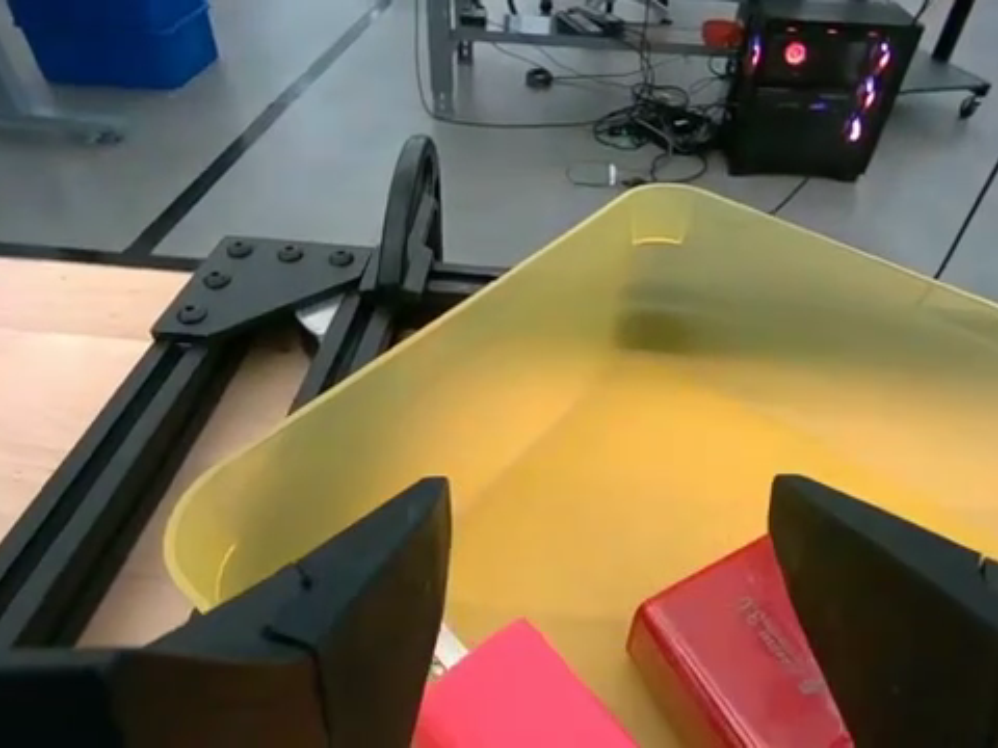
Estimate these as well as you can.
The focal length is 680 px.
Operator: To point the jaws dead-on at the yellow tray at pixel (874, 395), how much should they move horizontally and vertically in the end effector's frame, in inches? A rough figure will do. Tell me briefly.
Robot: The gripper should go 4 inches right and 1 inch down.
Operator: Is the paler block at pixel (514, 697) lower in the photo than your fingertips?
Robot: Yes.
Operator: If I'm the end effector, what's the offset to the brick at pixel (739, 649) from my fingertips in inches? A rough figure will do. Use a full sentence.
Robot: The fingertips need to go 1 inch to the right, 2 inches down and 1 inch forward.
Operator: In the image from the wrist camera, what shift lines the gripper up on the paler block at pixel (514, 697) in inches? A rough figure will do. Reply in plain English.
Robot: 1 inch to the left and 2 inches down in the tool frame.
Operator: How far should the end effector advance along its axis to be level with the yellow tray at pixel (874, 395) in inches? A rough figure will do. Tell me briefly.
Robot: About 4 inches along the axis.
